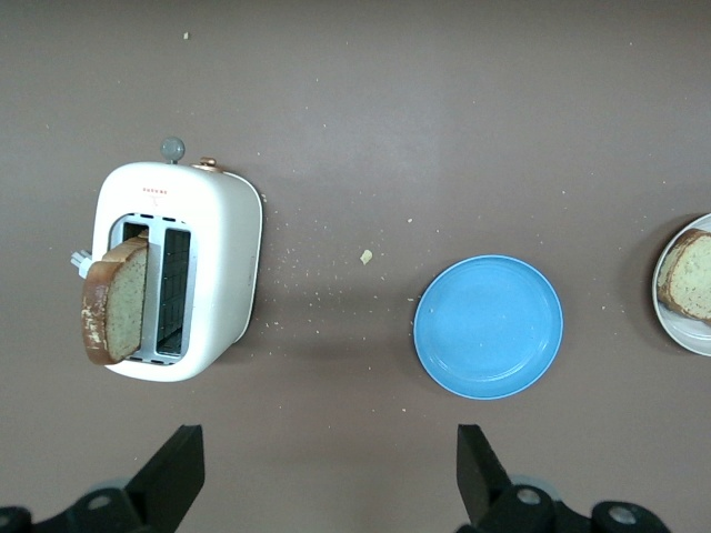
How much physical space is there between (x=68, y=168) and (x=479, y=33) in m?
0.561

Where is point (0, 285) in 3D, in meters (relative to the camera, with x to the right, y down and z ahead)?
(-0.494, 0.021, 0.589)

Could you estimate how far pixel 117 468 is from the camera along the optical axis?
0.629 metres

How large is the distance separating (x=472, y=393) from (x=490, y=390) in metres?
0.026

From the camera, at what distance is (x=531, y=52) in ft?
1.767

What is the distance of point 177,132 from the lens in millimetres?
558

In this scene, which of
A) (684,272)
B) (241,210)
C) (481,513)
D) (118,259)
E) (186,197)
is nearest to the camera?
(481,513)

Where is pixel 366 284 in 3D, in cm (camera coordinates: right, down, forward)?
(1.0, 1.9, 58.5)

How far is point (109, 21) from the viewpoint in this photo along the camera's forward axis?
1.766 ft

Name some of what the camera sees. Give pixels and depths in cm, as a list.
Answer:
- toaster (211, 268): 42.2 cm

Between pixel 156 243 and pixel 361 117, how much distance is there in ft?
0.972

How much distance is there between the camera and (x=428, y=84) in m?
0.546

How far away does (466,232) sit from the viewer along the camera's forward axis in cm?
57.3

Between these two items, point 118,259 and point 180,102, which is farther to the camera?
point 180,102

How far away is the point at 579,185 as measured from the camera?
56.2 centimetres

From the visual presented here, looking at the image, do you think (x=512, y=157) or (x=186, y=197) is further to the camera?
(x=512, y=157)

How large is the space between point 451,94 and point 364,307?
29.8 centimetres

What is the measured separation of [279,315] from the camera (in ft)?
1.943
